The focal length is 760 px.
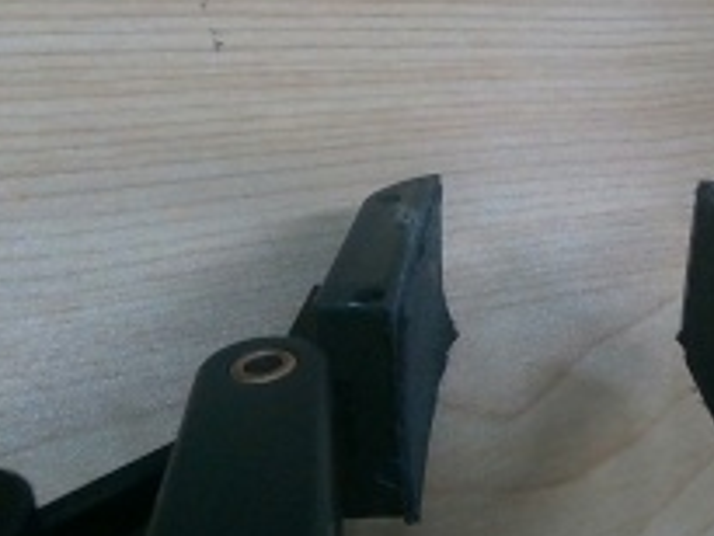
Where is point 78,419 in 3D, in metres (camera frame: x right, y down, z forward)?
(-0.033, 0.018, 0.099)

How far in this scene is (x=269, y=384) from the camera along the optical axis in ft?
0.227

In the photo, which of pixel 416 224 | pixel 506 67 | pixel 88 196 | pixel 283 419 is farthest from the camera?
pixel 506 67

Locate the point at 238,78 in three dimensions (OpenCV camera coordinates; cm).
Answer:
(-1.9, -3.1, 12.6)

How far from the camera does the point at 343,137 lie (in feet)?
0.408

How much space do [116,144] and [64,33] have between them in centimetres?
2.2

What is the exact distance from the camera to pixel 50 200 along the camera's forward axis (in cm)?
11.1

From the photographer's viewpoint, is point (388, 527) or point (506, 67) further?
point (506, 67)

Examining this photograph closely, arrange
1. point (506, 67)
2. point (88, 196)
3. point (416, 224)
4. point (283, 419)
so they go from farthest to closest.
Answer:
point (506, 67) → point (88, 196) → point (416, 224) → point (283, 419)

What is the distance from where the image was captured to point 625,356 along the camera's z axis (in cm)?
11.4

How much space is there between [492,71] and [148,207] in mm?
65

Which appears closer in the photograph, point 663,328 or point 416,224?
point 416,224

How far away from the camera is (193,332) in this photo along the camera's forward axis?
10.6 centimetres

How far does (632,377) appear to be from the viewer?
113 mm

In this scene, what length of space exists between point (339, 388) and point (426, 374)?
1.3 centimetres

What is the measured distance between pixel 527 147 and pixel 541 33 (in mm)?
29

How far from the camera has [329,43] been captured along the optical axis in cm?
13.3

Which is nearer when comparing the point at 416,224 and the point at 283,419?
the point at 283,419

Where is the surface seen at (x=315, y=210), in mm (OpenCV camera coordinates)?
(-6, -9, 117)

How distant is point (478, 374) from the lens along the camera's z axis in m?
0.109

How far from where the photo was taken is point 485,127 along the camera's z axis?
0.131m

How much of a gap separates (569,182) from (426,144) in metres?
0.026

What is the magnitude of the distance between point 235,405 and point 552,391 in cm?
5.8
